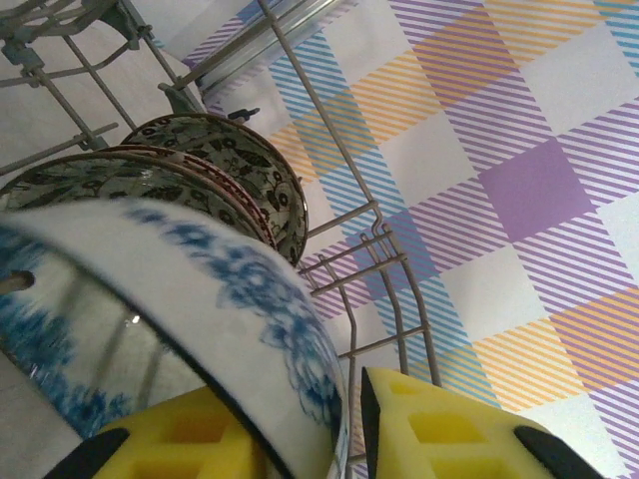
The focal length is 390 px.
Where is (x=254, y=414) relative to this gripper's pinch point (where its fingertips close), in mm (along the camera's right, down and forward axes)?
(-11, -8, -31)

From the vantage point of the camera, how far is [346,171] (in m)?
0.506

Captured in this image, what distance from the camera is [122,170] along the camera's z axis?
13.5cm

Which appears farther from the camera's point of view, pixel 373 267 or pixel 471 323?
pixel 471 323

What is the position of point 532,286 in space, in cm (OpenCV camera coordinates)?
(24.2, 5.1, 43.2)

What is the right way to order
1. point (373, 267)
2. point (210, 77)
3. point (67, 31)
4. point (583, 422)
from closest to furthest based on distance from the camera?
1. point (67, 31)
2. point (373, 267)
3. point (583, 422)
4. point (210, 77)

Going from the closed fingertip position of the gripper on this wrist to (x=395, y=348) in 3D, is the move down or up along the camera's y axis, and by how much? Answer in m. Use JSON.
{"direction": "down", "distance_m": 0.098}

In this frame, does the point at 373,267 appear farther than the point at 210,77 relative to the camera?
No

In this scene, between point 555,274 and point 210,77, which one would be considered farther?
point 210,77

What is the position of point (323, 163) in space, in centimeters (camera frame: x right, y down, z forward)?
(1.2, -10.2, 51.7)

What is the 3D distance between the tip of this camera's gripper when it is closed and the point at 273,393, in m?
0.030

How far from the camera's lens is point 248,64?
21.26 inches

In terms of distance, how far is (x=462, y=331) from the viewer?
0.458m

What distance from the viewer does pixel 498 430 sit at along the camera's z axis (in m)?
0.062

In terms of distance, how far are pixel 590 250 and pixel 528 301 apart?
8.2 centimetres

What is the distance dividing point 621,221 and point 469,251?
0.496 ft

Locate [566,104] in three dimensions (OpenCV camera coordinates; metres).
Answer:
(0.272, -0.148, 0.419)

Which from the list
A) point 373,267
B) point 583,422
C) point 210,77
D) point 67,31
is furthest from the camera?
point 210,77

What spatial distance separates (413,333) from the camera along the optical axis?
28.4 cm

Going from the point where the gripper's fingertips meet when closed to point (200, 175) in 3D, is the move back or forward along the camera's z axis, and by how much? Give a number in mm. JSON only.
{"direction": "forward", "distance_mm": 56}

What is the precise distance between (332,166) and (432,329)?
0.240 m

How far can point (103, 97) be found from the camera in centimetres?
27.5

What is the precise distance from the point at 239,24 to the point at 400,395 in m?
0.549

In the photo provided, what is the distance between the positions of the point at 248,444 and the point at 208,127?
170mm

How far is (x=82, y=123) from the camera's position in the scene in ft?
0.778

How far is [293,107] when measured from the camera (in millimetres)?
532

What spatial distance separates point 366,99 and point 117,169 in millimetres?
416
